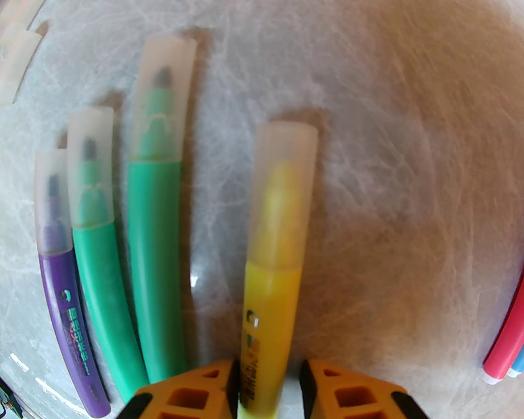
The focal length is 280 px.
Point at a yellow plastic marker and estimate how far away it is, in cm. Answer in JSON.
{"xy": [286, 146], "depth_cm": 6.6}
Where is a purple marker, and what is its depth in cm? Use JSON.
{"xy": [51, 203], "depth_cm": 7.2}
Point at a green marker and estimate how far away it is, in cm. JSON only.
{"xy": [162, 91], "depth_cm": 6.6}
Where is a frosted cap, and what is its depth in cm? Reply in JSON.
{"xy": [168, 57], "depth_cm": 6.5}
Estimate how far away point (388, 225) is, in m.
0.08
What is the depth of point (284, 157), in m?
0.07
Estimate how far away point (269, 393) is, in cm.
7.7
